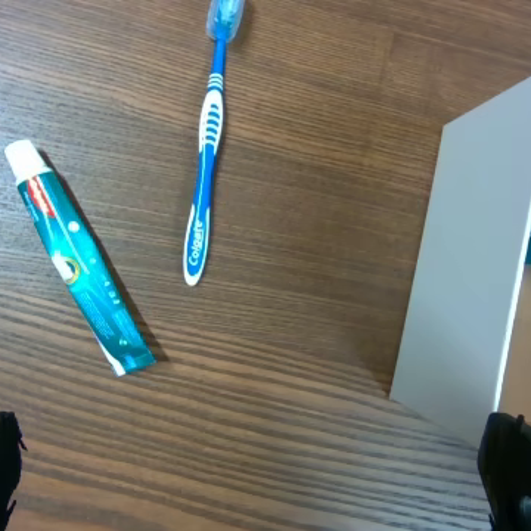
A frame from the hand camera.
Q1. Which way, right or left, should you tell someone standing in front of the camera and facing it to turn so the teal toothpaste tube is straight ahead?
A1. right

Q2. If the teal toothpaste tube must leave the photo by the nearest side, which way does it travel, right or left?
A2. left

